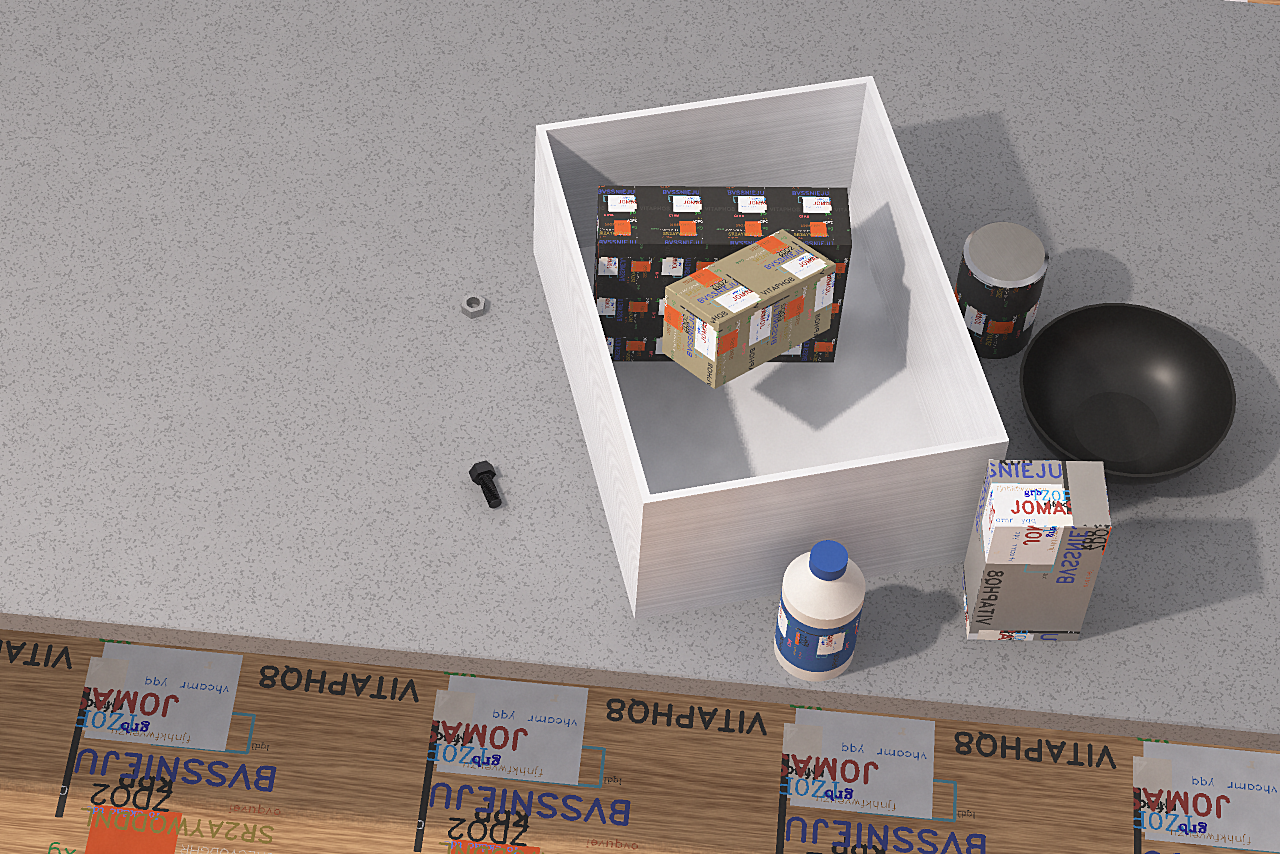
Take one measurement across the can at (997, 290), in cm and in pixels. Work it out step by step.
Physical size: about 7.1 cm
Opposite edges: (957, 281), (1038, 299)
Apparent size = sqrt((1038 - 957)^2 + (299 - 281)^2) = 83 px
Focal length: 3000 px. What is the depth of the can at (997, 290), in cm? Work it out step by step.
Distance = focal length * physical size / apparent size = 3000 * 7.1 / 83 = 256.6 cm
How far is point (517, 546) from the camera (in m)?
2.52
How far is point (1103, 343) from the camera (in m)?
2.63
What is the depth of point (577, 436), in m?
2.58
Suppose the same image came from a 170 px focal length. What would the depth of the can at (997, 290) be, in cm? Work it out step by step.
Distance = focal length * physical size / apparent size = 170 * 7.1 / 83 = 14.5 cm
